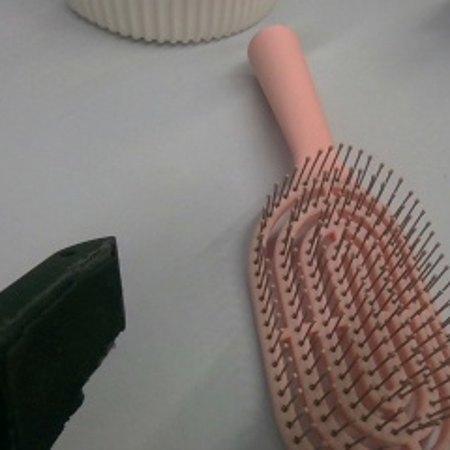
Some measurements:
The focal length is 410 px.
Input: The brush handle @ 276,55 is fixed in place; which horizontal direction should the hairbrush @ 375,353 be shifted to reach it?
A. right
B. left
Output: B
Input: If the hairbrush @ 375,353 were pushed to the brush handle @ 276,55, would it move closer to the viewer or farther from the viewer?
A. farther
B. closer
Output: A
Input: Is the brush handle @ 276,55 wider than a width of 10 millimeters?
A. Yes
B. No
Output: A
